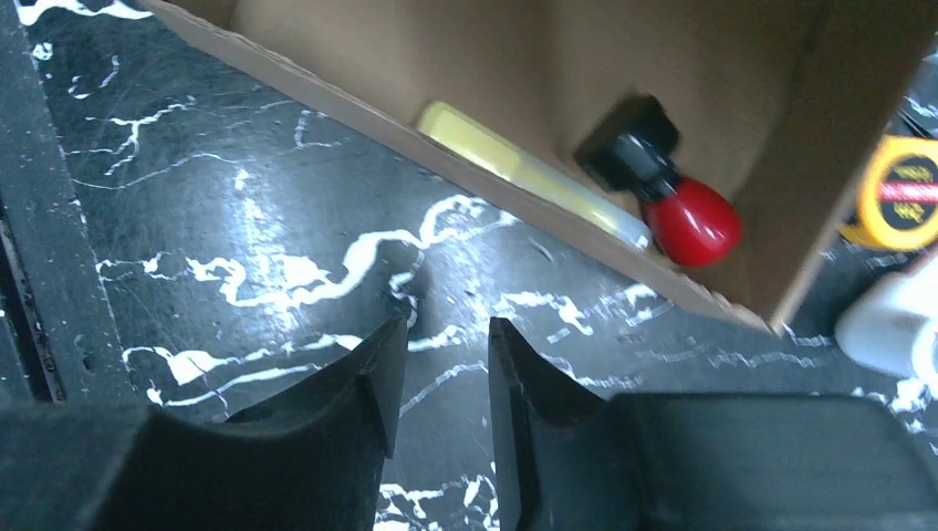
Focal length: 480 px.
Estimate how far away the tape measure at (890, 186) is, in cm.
24.2
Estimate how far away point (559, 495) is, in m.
0.053
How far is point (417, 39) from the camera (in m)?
0.209
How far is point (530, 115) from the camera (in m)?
0.222
